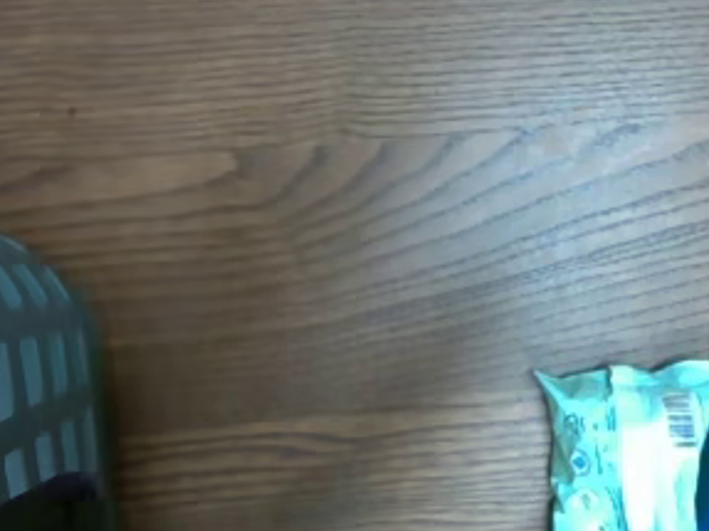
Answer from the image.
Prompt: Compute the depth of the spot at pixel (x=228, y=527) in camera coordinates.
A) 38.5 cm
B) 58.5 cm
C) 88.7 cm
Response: A

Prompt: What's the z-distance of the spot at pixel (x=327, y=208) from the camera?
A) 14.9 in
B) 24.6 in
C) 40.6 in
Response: A

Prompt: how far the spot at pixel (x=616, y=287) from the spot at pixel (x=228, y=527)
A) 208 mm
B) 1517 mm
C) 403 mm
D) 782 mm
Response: A

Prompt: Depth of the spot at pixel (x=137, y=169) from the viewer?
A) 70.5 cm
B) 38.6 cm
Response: B

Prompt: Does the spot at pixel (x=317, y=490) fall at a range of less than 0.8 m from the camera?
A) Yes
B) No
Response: A

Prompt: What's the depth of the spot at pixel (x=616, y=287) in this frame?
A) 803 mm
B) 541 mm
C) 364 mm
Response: C

